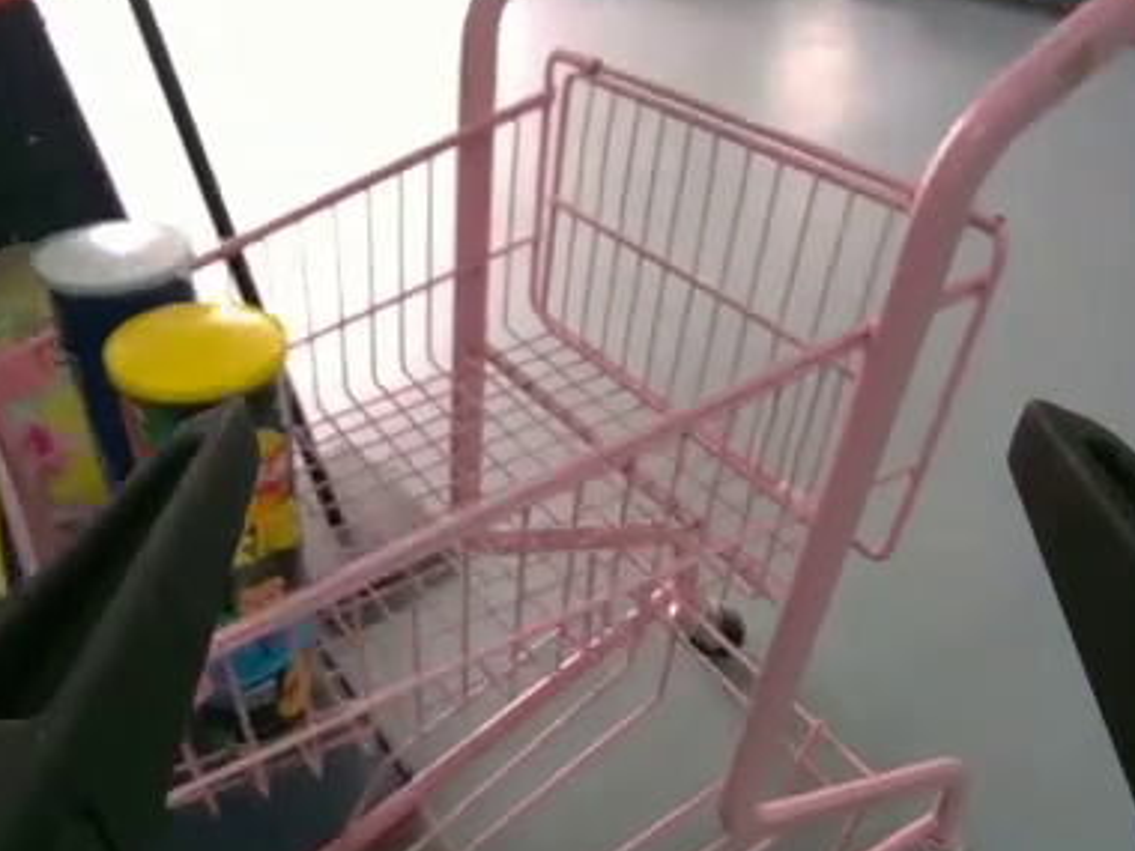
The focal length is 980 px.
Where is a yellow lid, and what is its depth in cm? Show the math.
Position in the image: (192, 353)
Edge pixels: (106, 353), (285, 353)
Size in the image = 285 - 106 = 179 px
Physical size ≈ 6.7 cm
Distance = focal length · physical size / size in the image = 980 · 6.7 / 179 = 36.7 cm
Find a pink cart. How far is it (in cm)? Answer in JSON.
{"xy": [592, 837], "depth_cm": 98.9}
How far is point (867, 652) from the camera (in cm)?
120.0
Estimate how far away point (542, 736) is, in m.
1.047
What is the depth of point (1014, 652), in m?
1.182
